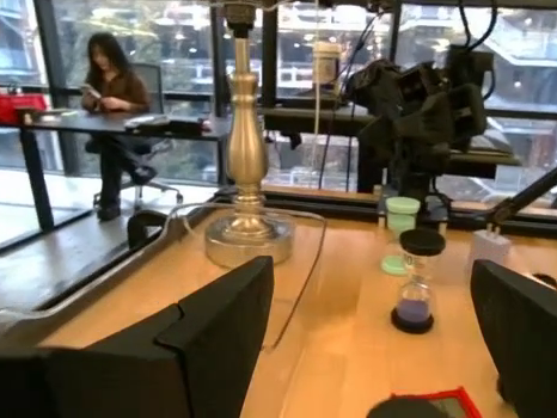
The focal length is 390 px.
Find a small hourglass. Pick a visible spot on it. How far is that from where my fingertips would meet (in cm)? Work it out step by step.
Where the fingertips would meet: at (370, 274), depth ≈ 11.0 cm
Small hourglass: at (422, 243), depth ≈ 38.1 cm
Forward = object depth - fingertip depth = 38.1 - 11.0 = 27.1 cm
Right of the fingertips ≈ 7.6 cm
Down from the fingertips ≈ 1.6 cm
Straight-line distance = sqrt(forward^2 + right^2 + down^2) = sqrt(27.1^2 + 7.6^2 + 1.6^2) = 28.2 cm
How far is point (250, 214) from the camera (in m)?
0.539
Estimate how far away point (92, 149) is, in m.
2.775
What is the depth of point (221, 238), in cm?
52.3
